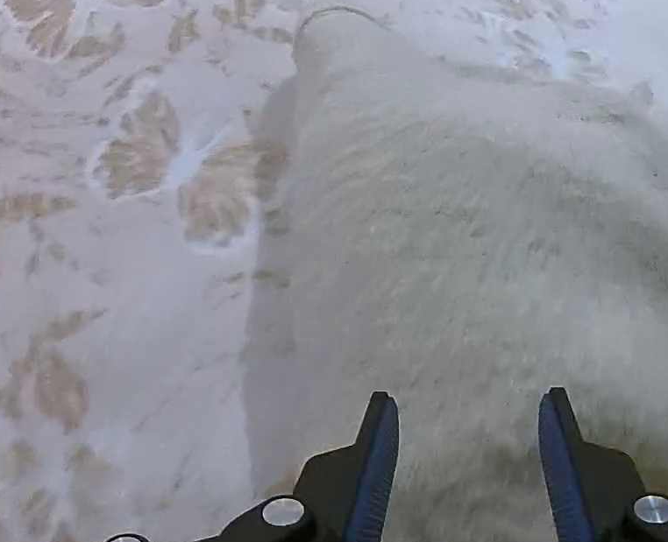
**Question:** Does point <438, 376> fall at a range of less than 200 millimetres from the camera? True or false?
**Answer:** true

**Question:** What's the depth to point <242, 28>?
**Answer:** It's about 32.1 centimetres away.

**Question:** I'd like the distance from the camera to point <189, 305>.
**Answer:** Looks like 23.8 centimetres.

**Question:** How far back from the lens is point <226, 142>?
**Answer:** Around 28.0 centimetres.

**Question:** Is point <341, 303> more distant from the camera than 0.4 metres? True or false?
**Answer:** false

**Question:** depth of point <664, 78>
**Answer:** It's 38.3 centimetres away.

